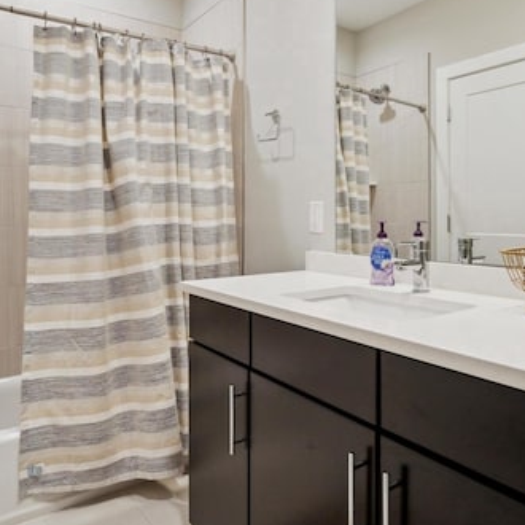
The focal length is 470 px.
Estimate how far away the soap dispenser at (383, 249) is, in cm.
149.0
